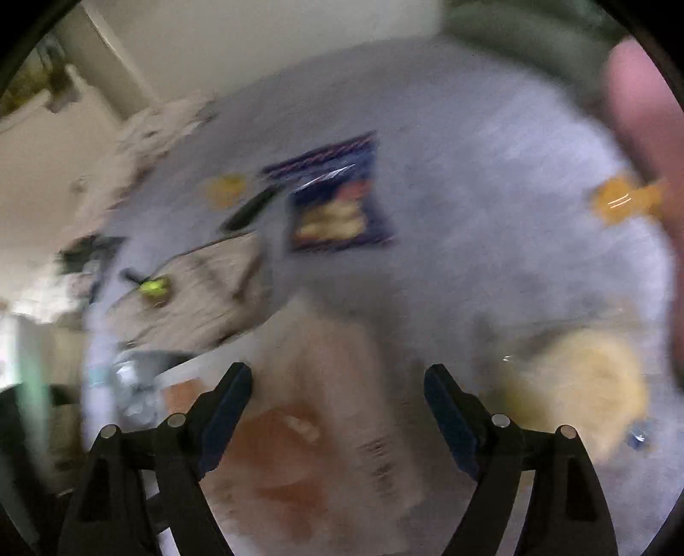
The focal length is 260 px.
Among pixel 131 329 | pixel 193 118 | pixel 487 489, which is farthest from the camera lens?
pixel 193 118

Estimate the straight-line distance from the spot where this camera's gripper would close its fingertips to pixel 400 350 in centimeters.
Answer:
3.2

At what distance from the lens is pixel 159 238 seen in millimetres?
286

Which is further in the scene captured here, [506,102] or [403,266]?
[506,102]

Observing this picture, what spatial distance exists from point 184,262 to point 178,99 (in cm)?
109.2

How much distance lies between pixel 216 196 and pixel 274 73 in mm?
811

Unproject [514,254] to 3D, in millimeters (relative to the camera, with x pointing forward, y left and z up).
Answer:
(132, -106, 25)

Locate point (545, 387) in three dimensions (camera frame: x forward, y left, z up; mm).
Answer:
(95, -103, -45)

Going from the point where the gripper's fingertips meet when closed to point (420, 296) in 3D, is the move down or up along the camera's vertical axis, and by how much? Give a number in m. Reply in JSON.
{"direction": "up", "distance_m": 0.036}

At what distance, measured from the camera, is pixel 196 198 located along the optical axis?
0.976 feet

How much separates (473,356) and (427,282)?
0.05 m

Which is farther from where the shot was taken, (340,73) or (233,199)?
(340,73)

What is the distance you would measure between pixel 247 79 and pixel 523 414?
3.744 ft

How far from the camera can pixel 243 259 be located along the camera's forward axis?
158 mm

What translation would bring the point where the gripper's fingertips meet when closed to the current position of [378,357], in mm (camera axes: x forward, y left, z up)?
(5, -20, 4)

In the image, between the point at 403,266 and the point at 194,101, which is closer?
the point at 403,266

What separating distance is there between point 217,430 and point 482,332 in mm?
127

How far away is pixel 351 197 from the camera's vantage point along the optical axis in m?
0.16

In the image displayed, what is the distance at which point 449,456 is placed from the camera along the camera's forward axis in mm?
99

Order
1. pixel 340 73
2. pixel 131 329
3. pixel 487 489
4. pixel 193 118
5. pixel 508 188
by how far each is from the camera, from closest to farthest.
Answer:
1. pixel 487 489
2. pixel 131 329
3. pixel 508 188
4. pixel 340 73
5. pixel 193 118

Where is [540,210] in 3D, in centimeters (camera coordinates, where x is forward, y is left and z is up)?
(13.9, -14.3, 6.1)

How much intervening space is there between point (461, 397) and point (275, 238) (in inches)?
6.92

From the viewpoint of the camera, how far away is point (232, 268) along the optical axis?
15.3 cm

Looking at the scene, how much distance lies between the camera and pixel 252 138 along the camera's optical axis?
0.34 metres

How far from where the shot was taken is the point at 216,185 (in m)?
0.23

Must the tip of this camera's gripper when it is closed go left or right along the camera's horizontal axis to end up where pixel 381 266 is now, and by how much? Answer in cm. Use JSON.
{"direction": "right", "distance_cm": 2.5}

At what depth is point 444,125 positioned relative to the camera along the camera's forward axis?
215 millimetres
